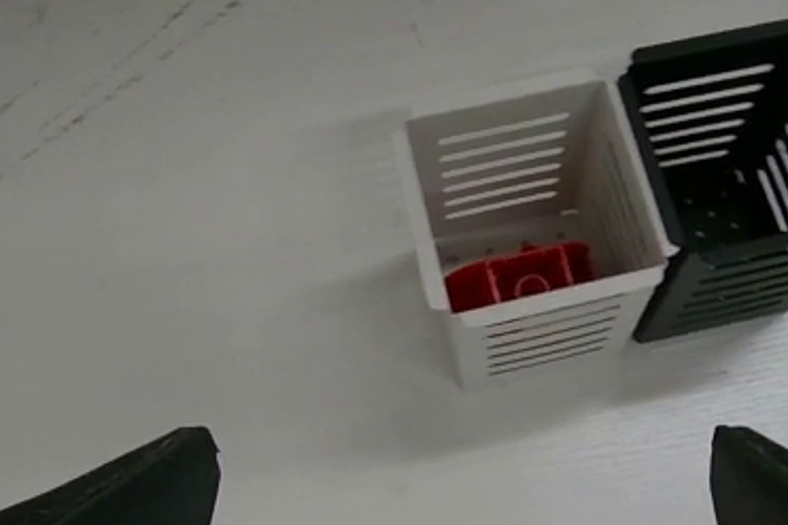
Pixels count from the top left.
### I need the distance from the fingertips to the white bin at column 515, row 166.
approx. 21 cm

### How far the fingers are from the black bin at column 769, row 166?
approx. 27 cm

